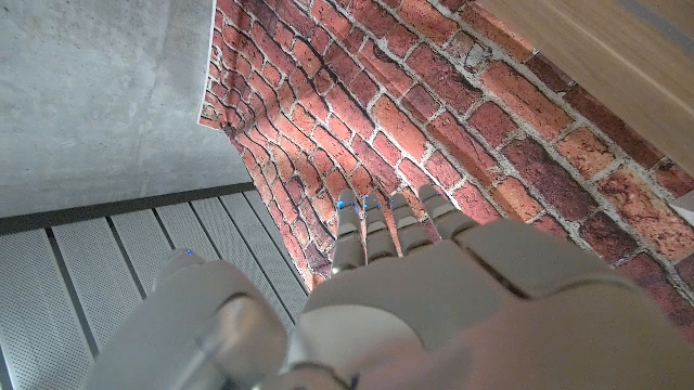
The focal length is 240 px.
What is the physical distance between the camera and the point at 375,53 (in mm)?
643

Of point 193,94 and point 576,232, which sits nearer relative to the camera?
point 576,232

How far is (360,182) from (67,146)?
117.8 cm

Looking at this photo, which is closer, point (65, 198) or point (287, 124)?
point (287, 124)

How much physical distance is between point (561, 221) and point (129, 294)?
1.615 metres

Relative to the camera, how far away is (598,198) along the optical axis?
44.4cm

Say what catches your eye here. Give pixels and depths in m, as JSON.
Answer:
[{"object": "grey slatted panel", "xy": [131, 270], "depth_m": 1.191}, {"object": "brick wall", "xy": [435, 119], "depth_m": 0.560}]

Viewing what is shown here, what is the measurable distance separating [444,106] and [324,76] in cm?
37.8

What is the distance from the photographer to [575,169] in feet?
1.502

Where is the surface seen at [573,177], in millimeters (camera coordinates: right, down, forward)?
(440, -43, 459)

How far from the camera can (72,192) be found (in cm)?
109.6

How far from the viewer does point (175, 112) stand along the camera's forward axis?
114.8 centimetres

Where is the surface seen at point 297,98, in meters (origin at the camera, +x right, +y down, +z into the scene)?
(-0.147, -0.317, 0.803)

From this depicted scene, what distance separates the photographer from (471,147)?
52.8cm

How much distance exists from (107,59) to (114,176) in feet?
1.832

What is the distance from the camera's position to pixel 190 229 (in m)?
1.478

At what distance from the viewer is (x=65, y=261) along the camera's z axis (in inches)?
42.19
